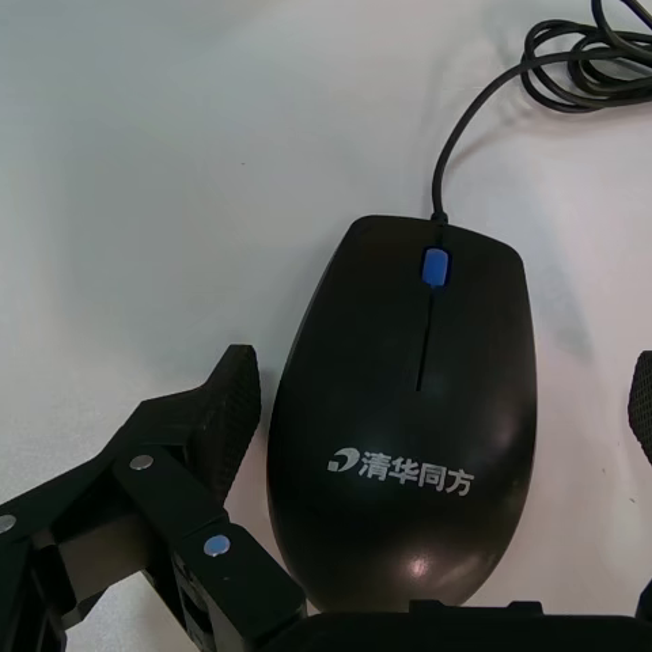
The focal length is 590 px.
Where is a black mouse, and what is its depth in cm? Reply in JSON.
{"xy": [400, 454], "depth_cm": 12.9}
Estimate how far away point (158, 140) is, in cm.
19.7
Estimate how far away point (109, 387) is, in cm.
16.0
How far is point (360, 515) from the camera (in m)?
0.125
